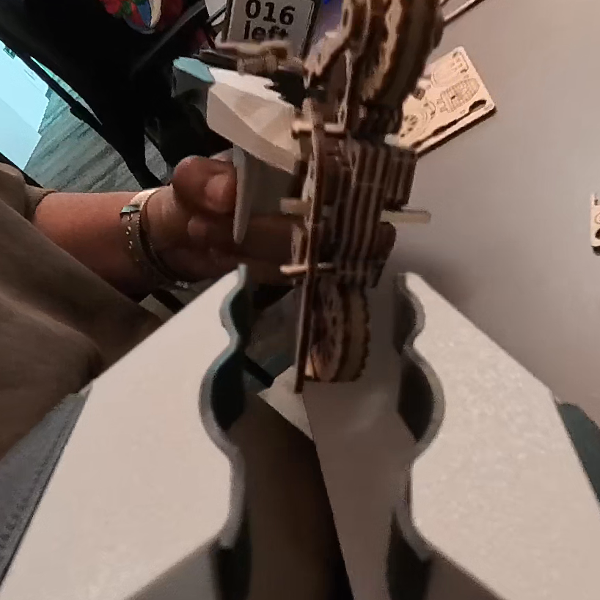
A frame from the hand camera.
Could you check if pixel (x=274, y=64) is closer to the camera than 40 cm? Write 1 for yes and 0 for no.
1
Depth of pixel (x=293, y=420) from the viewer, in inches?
About 13.0 in from the camera.
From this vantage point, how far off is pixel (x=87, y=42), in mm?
That's 1186 mm.
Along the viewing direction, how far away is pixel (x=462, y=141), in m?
Roughly 0.345 m.
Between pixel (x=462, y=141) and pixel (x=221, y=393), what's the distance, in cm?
Somewhere around 28.9 cm.
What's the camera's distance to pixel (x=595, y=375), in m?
It's about 0.210 m away.
